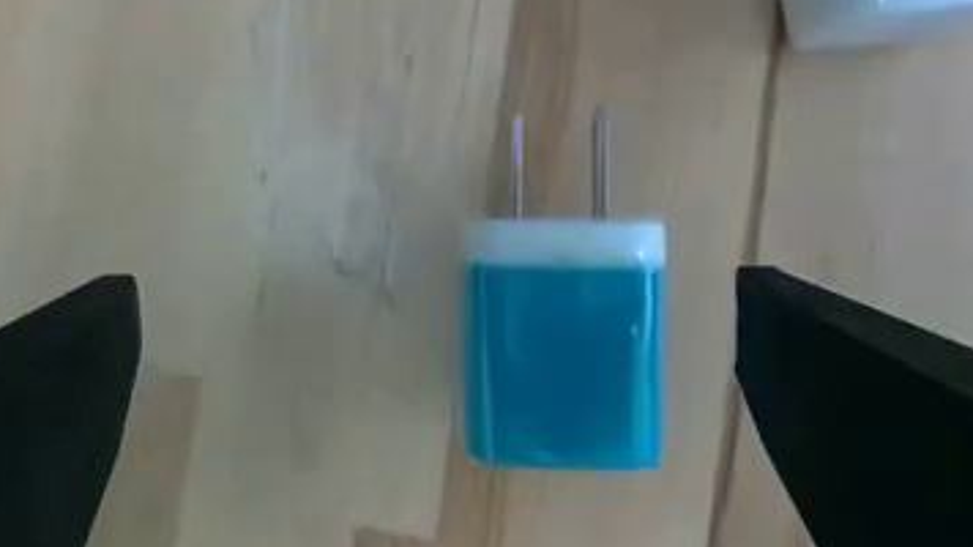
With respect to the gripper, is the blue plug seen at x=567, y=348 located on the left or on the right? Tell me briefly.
Should be right.
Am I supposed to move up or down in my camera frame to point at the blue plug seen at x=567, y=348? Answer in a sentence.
I'd say down.
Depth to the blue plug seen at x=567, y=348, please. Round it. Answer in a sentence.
It's roughly 13 cm from the lens.
